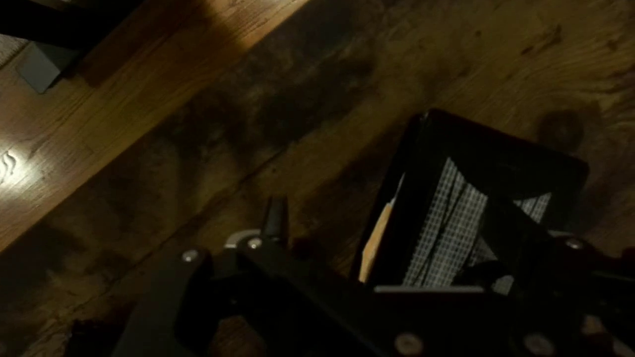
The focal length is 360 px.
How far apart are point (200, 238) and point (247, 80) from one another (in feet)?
0.292

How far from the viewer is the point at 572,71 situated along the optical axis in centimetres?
18.8

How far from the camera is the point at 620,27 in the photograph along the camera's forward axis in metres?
0.184

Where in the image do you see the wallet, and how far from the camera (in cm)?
(456,198), 16.1 cm

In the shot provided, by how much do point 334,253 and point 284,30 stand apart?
0.120 meters

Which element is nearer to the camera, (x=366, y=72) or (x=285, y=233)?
(x=285, y=233)

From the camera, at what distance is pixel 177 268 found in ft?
0.332

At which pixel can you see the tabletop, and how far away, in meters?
(323, 149), 0.192 meters

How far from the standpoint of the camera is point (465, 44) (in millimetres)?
184

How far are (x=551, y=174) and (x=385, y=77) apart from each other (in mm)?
89

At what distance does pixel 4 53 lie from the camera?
0.903 m

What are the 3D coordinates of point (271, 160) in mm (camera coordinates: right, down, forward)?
(-26, -10, 193)

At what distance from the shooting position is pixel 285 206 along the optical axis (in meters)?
0.145

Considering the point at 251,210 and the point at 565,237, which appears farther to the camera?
the point at 251,210

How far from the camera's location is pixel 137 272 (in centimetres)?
20.3

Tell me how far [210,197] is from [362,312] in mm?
138

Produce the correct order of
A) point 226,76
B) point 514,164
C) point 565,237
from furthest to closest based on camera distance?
1. point 226,76
2. point 514,164
3. point 565,237

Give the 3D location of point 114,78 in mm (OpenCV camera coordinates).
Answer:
(-522, -258, 924)

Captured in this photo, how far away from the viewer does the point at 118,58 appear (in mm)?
915
